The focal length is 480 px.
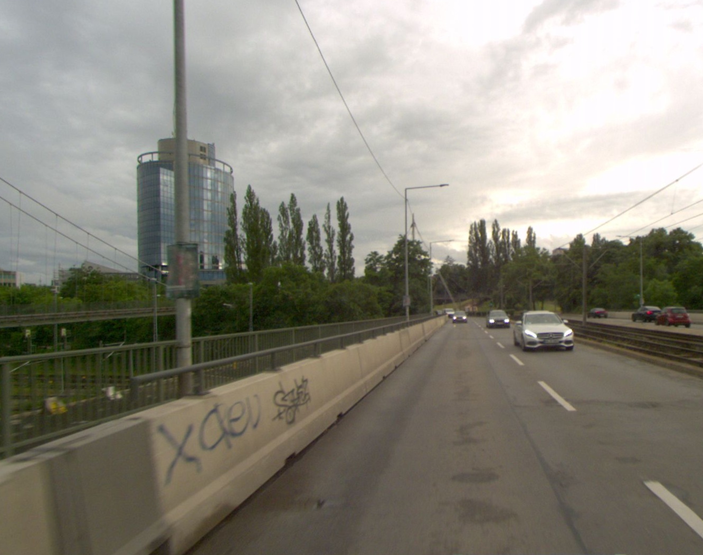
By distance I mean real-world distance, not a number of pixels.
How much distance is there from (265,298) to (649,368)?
73.4 meters

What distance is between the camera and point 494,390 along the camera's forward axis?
9721mm

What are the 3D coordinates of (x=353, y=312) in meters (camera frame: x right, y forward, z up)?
(0.77, 74.22, -5.37)

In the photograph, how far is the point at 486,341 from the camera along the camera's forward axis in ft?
83.4

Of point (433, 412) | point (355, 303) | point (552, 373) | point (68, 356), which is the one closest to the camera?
point (433, 412)

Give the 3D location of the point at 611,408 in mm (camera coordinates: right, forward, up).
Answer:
(4416, 7322, -2219)

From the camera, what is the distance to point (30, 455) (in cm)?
549

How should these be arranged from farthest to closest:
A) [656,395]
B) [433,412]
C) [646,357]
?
[646,357] > [656,395] > [433,412]

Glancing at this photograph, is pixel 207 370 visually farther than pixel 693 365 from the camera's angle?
No

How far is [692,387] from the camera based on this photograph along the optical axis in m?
8.83

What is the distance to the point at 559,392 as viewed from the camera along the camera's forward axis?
909cm

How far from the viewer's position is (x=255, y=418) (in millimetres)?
4698

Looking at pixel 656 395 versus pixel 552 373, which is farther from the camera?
pixel 552 373

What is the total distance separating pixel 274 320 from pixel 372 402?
7246 cm

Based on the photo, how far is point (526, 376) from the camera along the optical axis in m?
11.5

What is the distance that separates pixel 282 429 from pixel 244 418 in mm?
828

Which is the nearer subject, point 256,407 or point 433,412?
point 256,407

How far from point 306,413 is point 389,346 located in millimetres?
6876

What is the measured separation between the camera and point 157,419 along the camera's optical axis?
7161 mm

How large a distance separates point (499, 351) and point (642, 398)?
1108cm

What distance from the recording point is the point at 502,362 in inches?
594

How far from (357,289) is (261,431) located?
71270mm

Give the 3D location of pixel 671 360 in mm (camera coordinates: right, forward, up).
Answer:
(10757, 14213, -2760)
